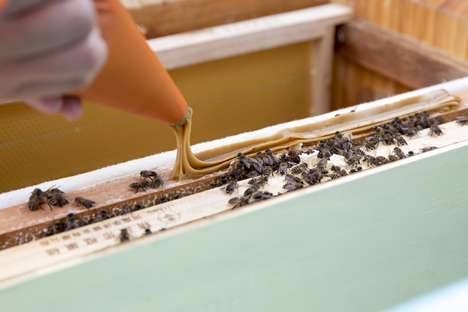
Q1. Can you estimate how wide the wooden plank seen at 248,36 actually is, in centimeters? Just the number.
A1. 2.9

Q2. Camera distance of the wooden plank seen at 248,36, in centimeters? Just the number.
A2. 55.7

